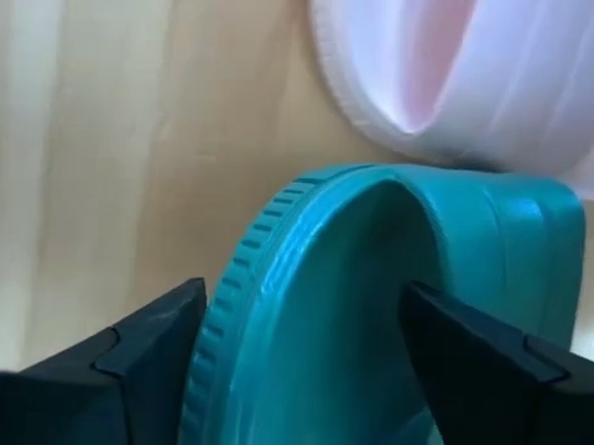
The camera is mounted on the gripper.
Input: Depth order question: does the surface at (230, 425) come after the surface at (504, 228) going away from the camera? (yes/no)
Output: no
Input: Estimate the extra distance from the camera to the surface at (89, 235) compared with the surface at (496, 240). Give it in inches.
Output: 0.8
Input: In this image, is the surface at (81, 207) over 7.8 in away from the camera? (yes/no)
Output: no
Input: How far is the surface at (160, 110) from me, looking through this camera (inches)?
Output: 5.6
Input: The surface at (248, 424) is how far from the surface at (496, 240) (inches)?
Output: 3.3
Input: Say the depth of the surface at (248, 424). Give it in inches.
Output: 3.1
